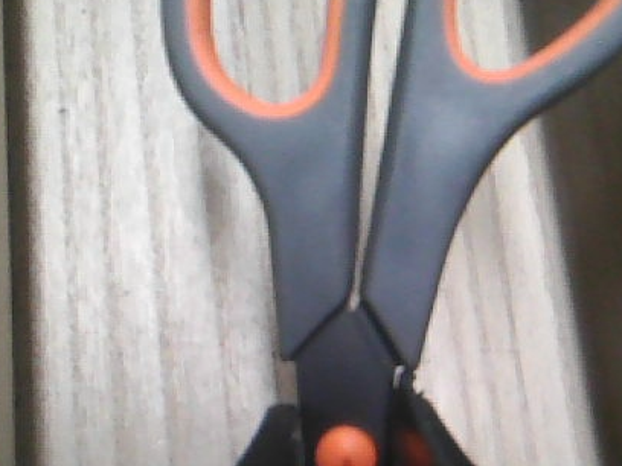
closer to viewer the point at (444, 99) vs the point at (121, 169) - the point at (444, 99)
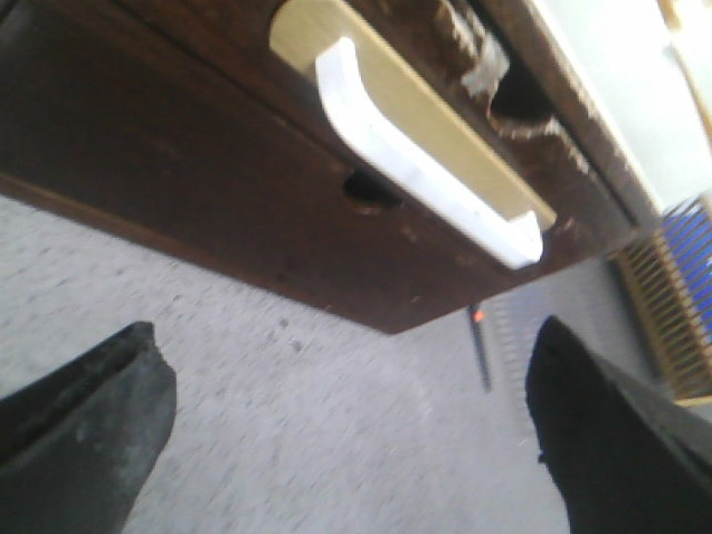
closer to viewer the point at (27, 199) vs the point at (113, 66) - the point at (113, 66)
